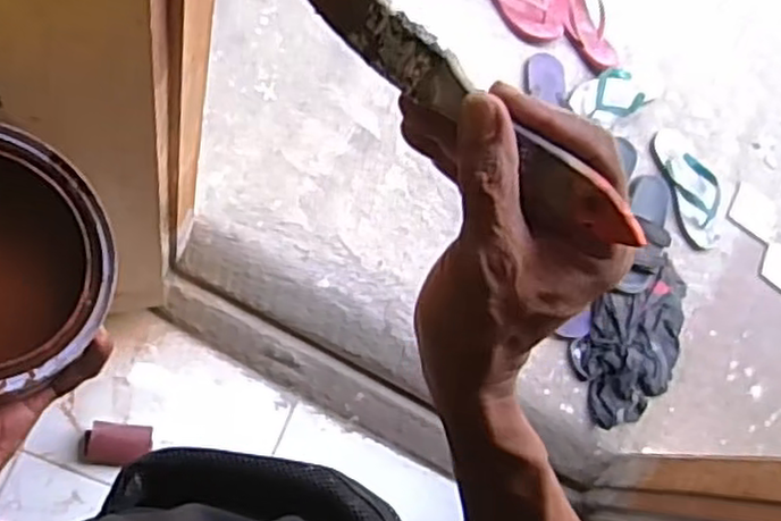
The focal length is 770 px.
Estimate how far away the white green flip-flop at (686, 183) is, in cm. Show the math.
Opposite edges: (663, 129), (709, 250)
True span ~ 26.2 cm
Apparent span = sqrt((709 - 663)**2 + (250 - 129)**2) = 129 px
Depth = focal length * true span / apparent span = 770 * 26.2 / 129 = 156.4 cm
